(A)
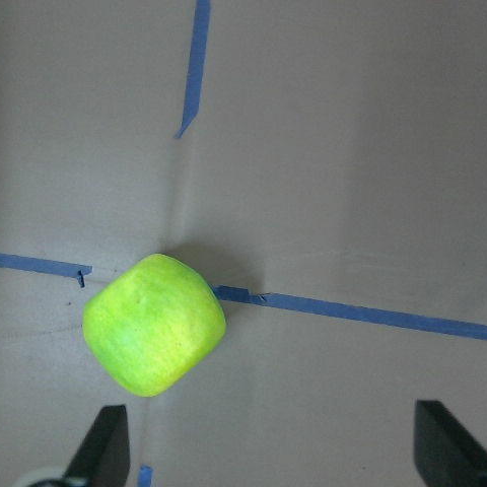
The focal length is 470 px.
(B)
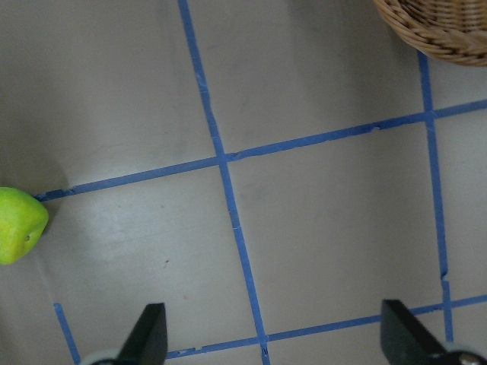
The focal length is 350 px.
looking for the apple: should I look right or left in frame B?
left

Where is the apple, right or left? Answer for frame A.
left

